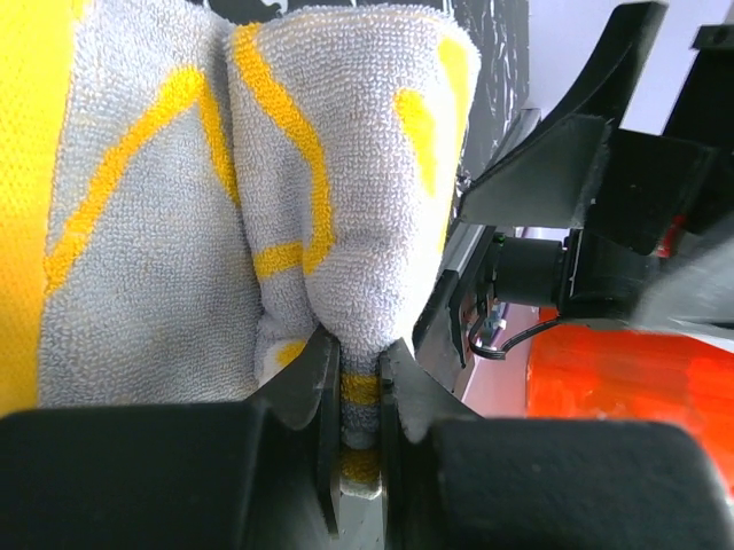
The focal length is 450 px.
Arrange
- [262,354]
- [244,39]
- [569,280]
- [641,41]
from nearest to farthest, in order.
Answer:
[244,39] → [262,354] → [641,41] → [569,280]

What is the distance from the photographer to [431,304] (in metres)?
0.331

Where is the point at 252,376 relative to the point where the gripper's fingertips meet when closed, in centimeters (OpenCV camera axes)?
(-3.7, 1.3, 0.0)

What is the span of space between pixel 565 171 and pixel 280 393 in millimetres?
171

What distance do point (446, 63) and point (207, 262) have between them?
0.082 metres

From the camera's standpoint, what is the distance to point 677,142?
0.605 ft

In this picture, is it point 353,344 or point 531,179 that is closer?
point 353,344

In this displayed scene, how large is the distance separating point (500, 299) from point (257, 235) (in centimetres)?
32.4

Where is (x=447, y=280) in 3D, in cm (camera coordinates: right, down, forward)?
(6.2, 0.1, 34.8)

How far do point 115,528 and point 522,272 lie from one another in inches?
15.32

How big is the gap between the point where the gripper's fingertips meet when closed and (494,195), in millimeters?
91

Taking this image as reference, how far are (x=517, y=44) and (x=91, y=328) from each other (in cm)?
49.6

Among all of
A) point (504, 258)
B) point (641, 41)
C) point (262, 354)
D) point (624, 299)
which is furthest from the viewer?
point (504, 258)

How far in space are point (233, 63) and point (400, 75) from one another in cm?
4.4

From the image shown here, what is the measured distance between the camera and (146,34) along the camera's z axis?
0.330ft

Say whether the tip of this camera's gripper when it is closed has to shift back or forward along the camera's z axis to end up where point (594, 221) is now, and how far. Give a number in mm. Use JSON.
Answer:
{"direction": "forward", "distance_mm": 68}

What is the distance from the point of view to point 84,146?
91mm

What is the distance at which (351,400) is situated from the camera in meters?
0.113

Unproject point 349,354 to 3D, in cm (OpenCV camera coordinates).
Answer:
(-0.5, 1.9, 11.4)

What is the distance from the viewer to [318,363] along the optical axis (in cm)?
10.4

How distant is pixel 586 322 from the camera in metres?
0.361

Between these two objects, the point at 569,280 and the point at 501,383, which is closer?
the point at 569,280

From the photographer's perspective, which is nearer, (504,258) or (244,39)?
(244,39)

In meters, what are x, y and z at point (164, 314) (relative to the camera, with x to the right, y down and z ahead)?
(-0.053, 0.009, 0.115)

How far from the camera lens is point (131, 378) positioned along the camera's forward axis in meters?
0.108

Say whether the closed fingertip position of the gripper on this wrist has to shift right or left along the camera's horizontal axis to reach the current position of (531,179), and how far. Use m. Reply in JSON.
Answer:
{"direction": "right", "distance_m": 0.073}

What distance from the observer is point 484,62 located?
0.366 m
